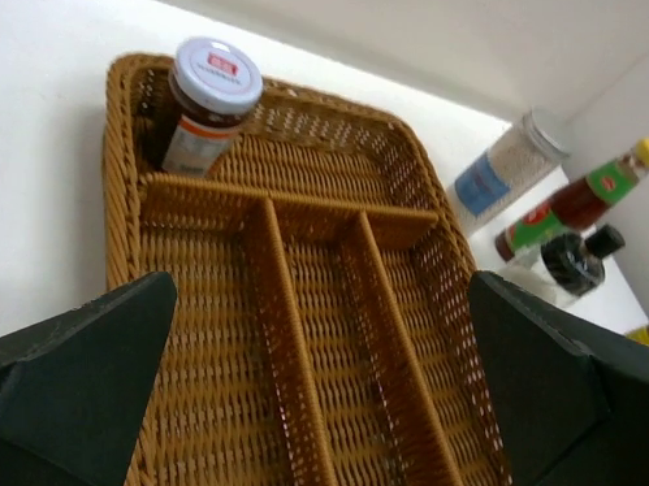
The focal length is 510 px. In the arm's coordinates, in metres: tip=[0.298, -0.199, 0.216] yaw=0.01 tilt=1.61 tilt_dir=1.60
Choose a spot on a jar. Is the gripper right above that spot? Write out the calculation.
Jar: at (216, 83)
Where the gripper would land: (141, 466)
Gap right in the image: about -0.031 m, ignoring height (the point only appears right of the landing spot because of the viewpoint)
Gap up in the image: about 0.210 m
Image right, in the arm's axes = (cos(yaw), sin(yaw)) = (cos(0.01), sin(0.01)) = (1.000, 0.010)
Image up, in the arm's axes = (-sin(yaw), cos(yaw)) = (-0.010, 1.000)
Move = gap right * image right + gap up * image up = -0.031 * (1.000, 0.010) + 0.210 * (-0.010, 1.000) = (-0.033, 0.210) m
Target = tip + move = (0.298, -0.199) + (-0.033, 0.210) = (0.265, 0.011) m
Distance to move = sqrt((-0.033)^2 + 0.210^2) = 0.213 m
Lined up (within 0.02 m)? 0.213 >= 0.02, so no
